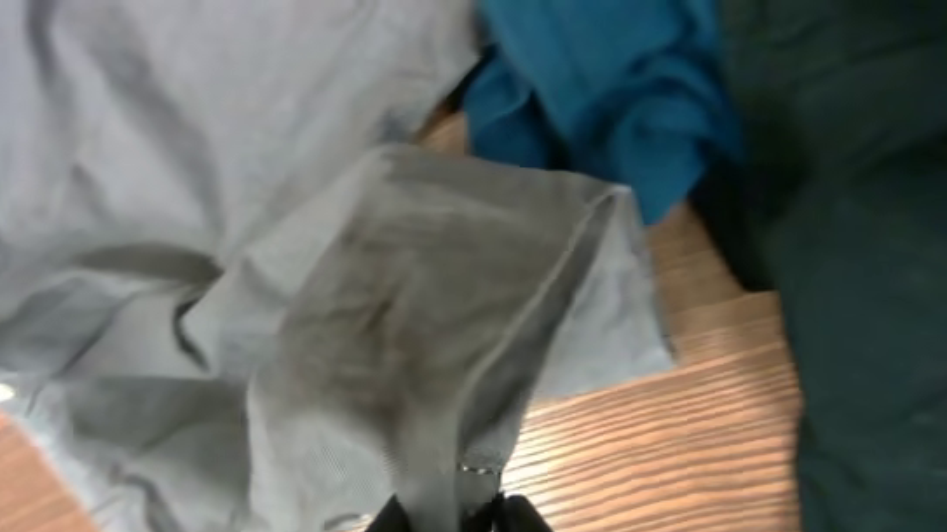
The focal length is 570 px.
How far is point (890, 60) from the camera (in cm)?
18.7
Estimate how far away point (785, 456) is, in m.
0.28
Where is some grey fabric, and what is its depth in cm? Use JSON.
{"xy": [217, 271], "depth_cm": 33.1}
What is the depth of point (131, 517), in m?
0.40
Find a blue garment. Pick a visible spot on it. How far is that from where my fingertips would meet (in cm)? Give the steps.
Where the fingertips would meet: pixel (457, 519), depth ~ 9.5 cm
Blue garment: pixel (593, 95), depth ~ 22.3 cm
Forward = object depth - fingertip depth = 22.3 - 9.5 = 12.8 cm
Right of the fingertips ~ 5.4 cm
Down from the fingertips ~ -12.0 cm
Total distance = sqrt(forward**2 + right**2 + down**2) = sqrt(12.8**2 + 5.4**2 + (-12.0)**2) = 18.4 cm
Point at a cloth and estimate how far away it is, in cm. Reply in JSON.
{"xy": [876, 199], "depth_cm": 20.0}
